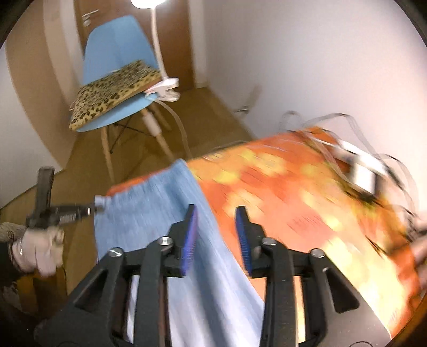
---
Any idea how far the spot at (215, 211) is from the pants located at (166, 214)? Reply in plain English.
The distance is about 8.3 cm.

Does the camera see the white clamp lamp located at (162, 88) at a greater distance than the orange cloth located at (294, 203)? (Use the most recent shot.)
Yes

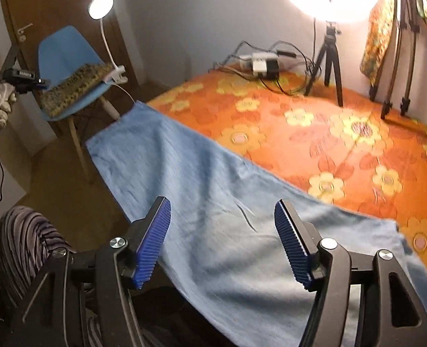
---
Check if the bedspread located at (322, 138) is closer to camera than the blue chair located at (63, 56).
Yes

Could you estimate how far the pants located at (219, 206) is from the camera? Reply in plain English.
Around 30.3 cm.

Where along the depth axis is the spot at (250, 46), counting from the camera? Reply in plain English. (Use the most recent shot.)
About 61.3 cm.

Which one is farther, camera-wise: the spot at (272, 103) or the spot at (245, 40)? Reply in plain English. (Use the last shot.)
I'd go with the spot at (245, 40).

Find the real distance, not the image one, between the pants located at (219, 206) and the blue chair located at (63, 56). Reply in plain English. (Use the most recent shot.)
Estimated: 113.2 cm.

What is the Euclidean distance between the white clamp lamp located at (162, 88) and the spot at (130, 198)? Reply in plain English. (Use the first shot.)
Approximately 39.5 cm.

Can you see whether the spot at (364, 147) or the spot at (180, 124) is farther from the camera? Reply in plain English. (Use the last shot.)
The spot at (180, 124) sits farther back.

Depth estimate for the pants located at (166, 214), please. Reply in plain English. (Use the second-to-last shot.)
Roughly 25.1 cm from the viewpoint.

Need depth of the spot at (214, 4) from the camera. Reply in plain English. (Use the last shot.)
It's roughly 58.8 cm from the lens.

